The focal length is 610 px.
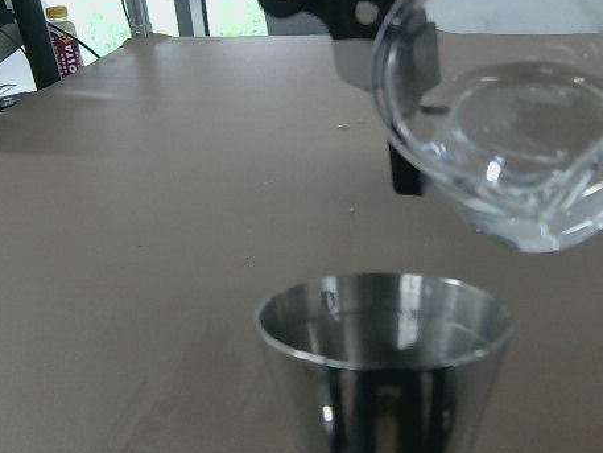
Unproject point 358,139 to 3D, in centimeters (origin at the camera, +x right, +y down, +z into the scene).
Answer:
(6.5, -10.0, 69.5)

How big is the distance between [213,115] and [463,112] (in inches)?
28.00

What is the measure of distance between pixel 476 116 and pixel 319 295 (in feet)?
0.163

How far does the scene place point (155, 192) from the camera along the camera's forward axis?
1.993 ft

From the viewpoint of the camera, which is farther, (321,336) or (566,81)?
(321,336)

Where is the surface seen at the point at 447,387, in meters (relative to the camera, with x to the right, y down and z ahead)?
(0.024, 0.026, 0.100)

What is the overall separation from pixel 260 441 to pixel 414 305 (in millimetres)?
224

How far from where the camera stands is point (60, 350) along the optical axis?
40.9cm

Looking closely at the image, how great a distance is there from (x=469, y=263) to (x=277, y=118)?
15.22 inches

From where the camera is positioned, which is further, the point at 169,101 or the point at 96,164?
the point at 169,101

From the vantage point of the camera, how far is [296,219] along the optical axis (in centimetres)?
54.0

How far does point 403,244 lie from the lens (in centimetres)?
49.1

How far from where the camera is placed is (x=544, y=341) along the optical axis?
0.382 metres

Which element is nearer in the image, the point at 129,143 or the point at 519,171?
the point at 519,171

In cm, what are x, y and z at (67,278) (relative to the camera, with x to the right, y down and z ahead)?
(-17.9, 3.9, 48.3)

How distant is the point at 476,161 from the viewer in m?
0.113

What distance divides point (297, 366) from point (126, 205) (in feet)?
1.668

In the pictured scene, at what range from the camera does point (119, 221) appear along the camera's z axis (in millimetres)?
560

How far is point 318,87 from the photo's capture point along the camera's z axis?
0.877 m

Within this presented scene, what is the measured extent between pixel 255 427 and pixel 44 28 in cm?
82.9

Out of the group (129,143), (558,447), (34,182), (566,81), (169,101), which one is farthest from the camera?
(169,101)

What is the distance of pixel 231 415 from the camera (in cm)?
35.0

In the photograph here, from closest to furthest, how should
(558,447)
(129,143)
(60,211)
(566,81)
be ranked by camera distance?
(566,81), (558,447), (60,211), (129,143)
